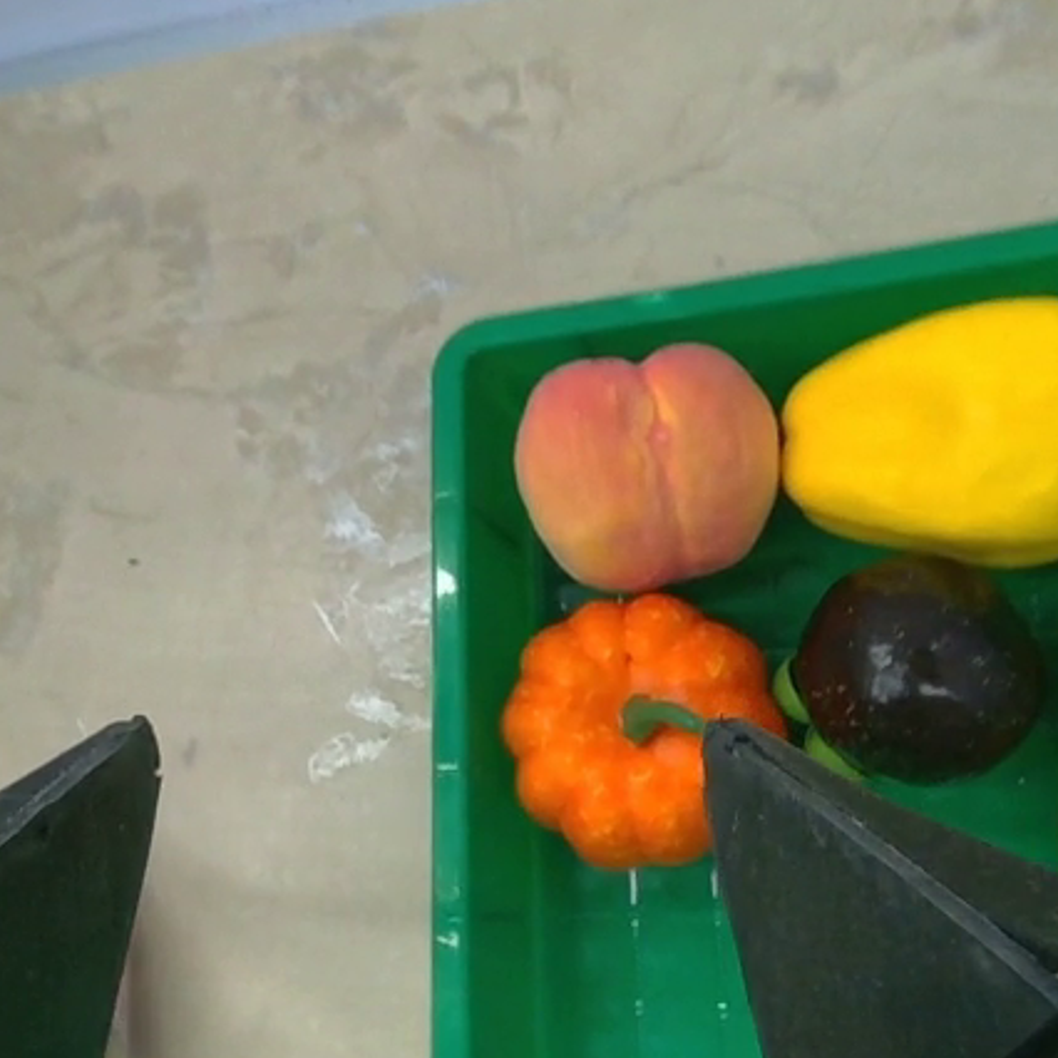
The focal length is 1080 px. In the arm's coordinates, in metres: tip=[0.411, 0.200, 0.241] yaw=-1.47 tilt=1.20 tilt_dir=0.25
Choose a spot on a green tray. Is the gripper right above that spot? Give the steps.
Green tray: at (597, 1051)
Going straight down, the gripper lands at: (660, 861)
Gap right in the image ≈ -0.032 m
Gap up in the image ≈ -0.052 m
Image right, in the arm's axes = (cos(yaw), sin(yaw)) = (cos(-1.47), sin(-1.47)) = (0.101, -0.995)
Image up, in the arm's axes = (-sin(yaw), cos(yaw)) = (0.995, 0.101)
Move = gap right * image right + gap up * image up = -0.032 * (0.101, -0.995) + (-0.052) * (0.995, 0.101) = (-0.055, 0.027) m
Target = tip + move = (0.411, 0.200) + (-0.055, 0.027) = (0.356, 0.227) m
Length of the move = sqrt((-0.055)^2 + 0.027^2) = 0.061 m
Lined up (within 0.02 m)? 0.061 >= 0.02, so no
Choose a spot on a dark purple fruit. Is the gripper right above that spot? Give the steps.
Dark purple fruit: at (917, 666)
Going straight down, the gripper lands at: (660, 861)
Gap right in the image ≈ 0.073 m
Gap up in the image ≈ 0.045 m
Image right, in the arm's axes = (cos(yaw), sin(yaw)) = (cos(-1.47), sin(-1.47)) = (0.101, -0.995)
Image up, in the arm's axes = (-sin(yaw), cos(yaw)) = (0.995, 0.101)
Move = gap right * image right + gap up * image up = 0.073 * (0.101, -0.995) + 0.045 * (0.995, 0.101) = (0.052, -0.068) m
Target = tip + move = (0.411, 0.200) + (0.052, -0.068) = (0.463, 0.132) m
Length of the move = sqrt(0.052^2 + (-0.068)^2) = 0.086 m
Lined up (within 0.02 m)? 0.086 >= 0.02, so no
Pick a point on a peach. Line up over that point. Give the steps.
Peach: at (646, 448)
Going straight down, the gripper lands at: (660, 861)
Gap right in the image ≈ 0.010 m
Gap up in the image ≈ 0.111 m
Image right, in the arm's axes = (cos(yaw), sin(yaw)) = (cos(-1.47), sin(-1.47)) = (0.101, -0.995)
Image up, in the arm's axes = (-sin(yaw), cos(yaw)) = (0.995, 0.101)
Move = gap right * image right + gap up * image up = 0.010 * (0.101, -0.995) + 0.111 * (0.995, 0.101) = (0.111, 0.001) m
Target = tip + move = (0.411, 0.200) + (0.111, 0.001) = (0.522, 0.201) m
Length of the move = sqrt(0.111^2 + 0.001^2) = 0.111 m
Lined up before moving (within 0.02 m)? 0.111 >= 0.02, so no
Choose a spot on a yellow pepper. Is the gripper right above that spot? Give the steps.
Yellow pepper: at (947, 425)
Going straight down, the gripper lands at: (660, 861)
Gap right in the image ≈ 0.089 m
Gap up in the image ≈ 0.108 m
Image right, in the arm's axes = (cos(yaw), sin(yaw)) = (cos(-1.47), sin(-1.47)) = (0.101, -0.995)
Image up, in the arm's axes = (-sin(yaw), cos(yaw)) = (0.995, 0.101)
Move = gap right * image right + gap up * image up = 0.089 * (0.101, -0.995) + 0.108 * (0.995, 0.101) = (0.116, -0.078) m
Target = tip + move = (0.411, 0.200) + (0.116, -0.078) = (0.527, 0.122) m
Length of the move = sqrt(0.116^2 + (-0.078)^2) = 0.140 m
Lined up (within 0.02 m)? 0.140 >= 0.02, so no
